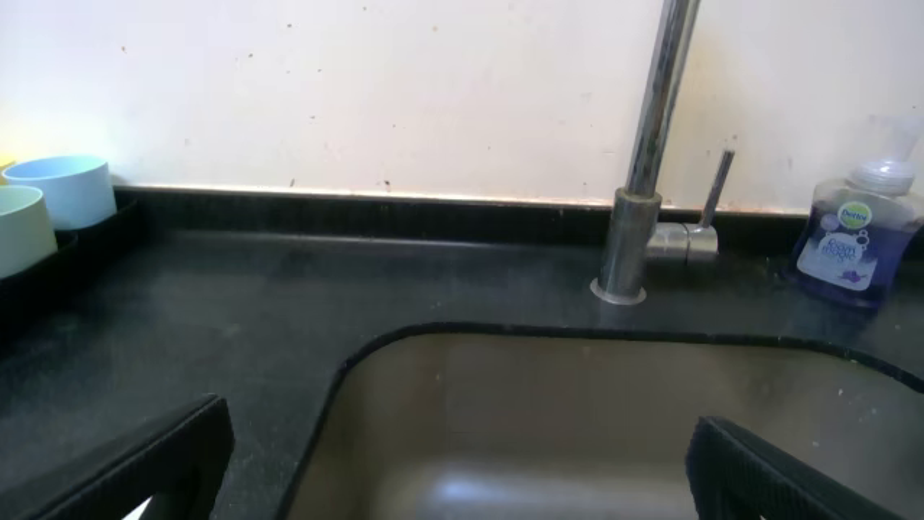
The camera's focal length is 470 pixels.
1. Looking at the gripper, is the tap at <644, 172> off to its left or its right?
Relative to the gripper, the tap at <644, 172> is on the right.
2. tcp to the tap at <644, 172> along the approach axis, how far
Ignoring sideways offset, the tap at <644, 172> is ahead of the fingertips along the gripper's axis by 0.286 meters.
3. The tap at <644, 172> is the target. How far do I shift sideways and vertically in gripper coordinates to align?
In the gripper's own frame, pointing the fingers straight at the tap at <644, 172> calls for a shift of 0.136 meters to the right and 0.033 meters down.
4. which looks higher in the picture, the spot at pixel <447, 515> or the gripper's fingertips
The gripper's fingertips are higher in the picture.
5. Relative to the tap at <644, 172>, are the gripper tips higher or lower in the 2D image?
In the 2D image, the gripper tips appear lower than the tap at <644, 172>.
